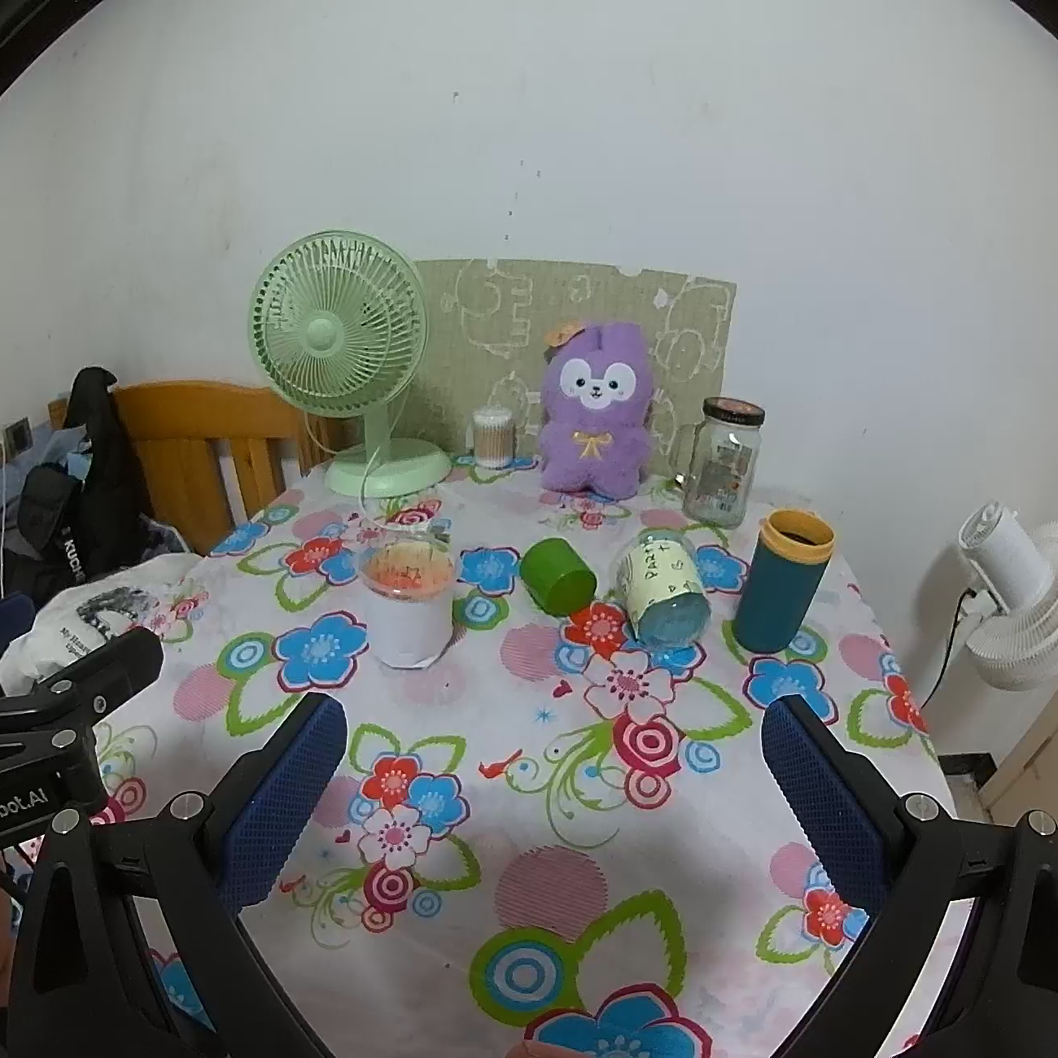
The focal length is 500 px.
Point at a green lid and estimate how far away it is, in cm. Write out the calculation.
Location: (563, 585)
Endpoints: (531, 547), (580, 608)
Size in the image = √((580 - 531)² + (608 - 547)²) = 78 px
Actual size ≈ 6.5 cm
Distance from the camera = focal length × actual size / size in the image = 500 × 6.5 / 78 = 41.7 cm
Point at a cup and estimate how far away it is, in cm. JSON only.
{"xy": [793, 548], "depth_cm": 32.6}
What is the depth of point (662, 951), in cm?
18.6
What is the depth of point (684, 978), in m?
0.17
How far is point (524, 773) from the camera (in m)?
0.28
